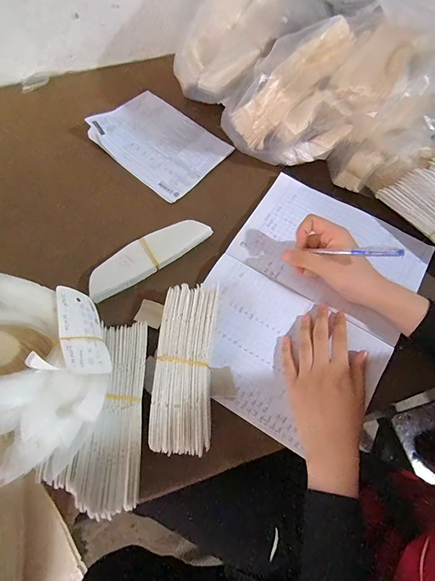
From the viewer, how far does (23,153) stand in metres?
0.527

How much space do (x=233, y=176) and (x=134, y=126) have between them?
0.192 m

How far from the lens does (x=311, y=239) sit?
1.367ft

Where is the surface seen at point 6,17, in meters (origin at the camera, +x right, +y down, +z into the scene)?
(-0.329, -0.424, 0.511)

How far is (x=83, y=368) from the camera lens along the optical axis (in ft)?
1.048

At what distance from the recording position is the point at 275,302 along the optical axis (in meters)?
0.433

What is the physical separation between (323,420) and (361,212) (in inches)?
11.95

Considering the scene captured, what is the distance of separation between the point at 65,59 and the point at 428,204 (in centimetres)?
63.5

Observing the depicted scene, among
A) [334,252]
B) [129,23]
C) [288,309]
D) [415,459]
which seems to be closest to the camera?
[334,252]

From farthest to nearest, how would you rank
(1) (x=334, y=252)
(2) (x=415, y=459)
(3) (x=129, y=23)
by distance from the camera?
(2) (x=415, y=459), (3) (x=129, y=23), (1) (x=334, y=252)

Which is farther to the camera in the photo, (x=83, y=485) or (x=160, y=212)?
(x=160, y=212)

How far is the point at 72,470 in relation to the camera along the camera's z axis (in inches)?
11.60

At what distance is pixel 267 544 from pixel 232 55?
0.684m

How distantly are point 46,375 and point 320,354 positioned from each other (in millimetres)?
291

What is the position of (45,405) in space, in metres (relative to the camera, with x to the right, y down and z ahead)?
(-0.153, 0.102, 0.292)

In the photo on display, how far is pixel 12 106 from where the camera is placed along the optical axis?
55.8cm

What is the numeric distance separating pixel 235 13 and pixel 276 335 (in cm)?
43.9

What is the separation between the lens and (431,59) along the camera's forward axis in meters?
0.382

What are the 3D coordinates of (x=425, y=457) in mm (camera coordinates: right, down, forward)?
(391, 315, 617)

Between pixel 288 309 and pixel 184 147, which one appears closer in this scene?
pixel 288 309

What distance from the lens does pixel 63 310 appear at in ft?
1.116

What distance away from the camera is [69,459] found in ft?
0.974

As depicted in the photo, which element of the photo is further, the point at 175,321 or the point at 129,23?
the point at 129,23
